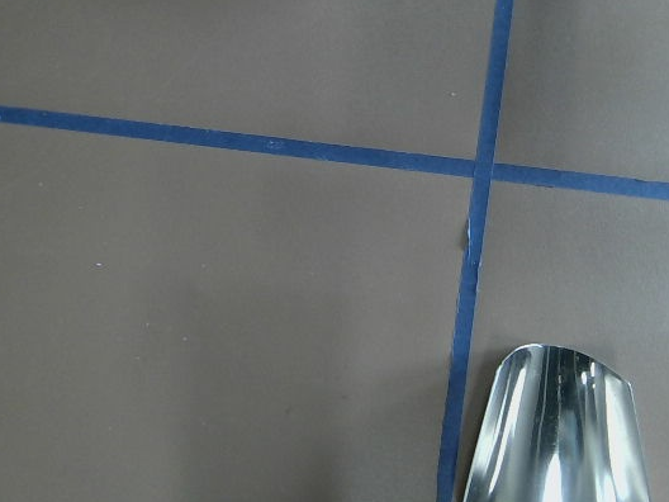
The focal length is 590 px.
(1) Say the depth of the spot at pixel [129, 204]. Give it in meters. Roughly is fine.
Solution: 0.35 meters
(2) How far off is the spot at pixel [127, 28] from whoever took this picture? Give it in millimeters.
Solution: 350 millimeters
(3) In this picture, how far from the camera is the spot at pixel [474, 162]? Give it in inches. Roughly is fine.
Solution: 13 inches
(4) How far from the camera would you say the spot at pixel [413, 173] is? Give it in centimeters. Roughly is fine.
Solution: 33 centimeters
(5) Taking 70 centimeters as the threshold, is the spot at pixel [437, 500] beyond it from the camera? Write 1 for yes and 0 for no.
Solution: 0
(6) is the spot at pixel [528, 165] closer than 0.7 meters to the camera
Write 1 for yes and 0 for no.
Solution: 1
